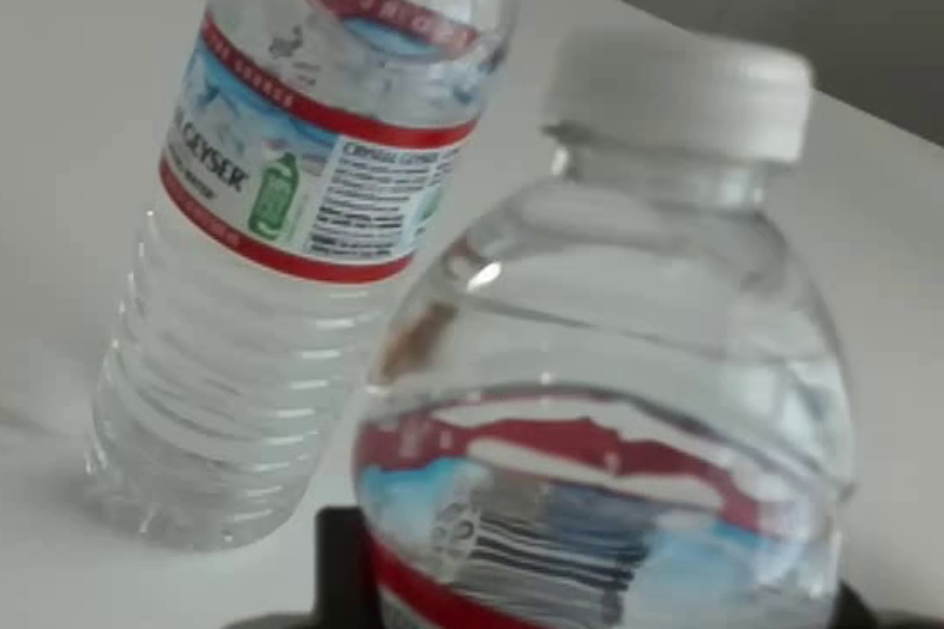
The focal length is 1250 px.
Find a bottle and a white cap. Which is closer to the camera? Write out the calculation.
Bottle: at (358, 17), depth ~ 23.4 cm
White cap: at (654, 86), depth ~ 12.5 cm
Compare the depths: 12.5 < 23.4
Closer to the camera: white cap
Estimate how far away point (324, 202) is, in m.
0.253
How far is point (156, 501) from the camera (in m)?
0.323
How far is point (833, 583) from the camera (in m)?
0.133
